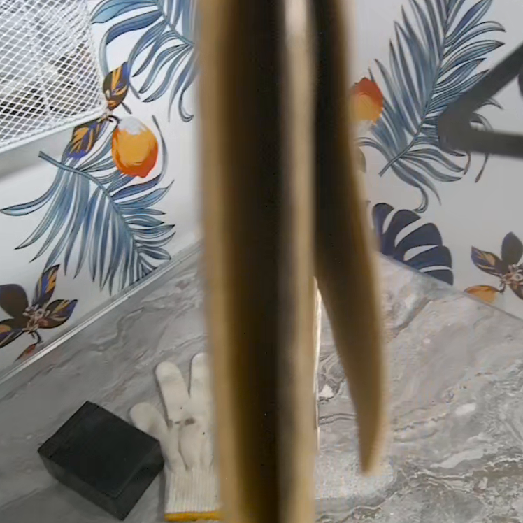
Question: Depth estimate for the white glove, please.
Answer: Its depth is about 54.1 cm.

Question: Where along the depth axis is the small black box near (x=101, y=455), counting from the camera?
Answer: It's 47.7 cm away.

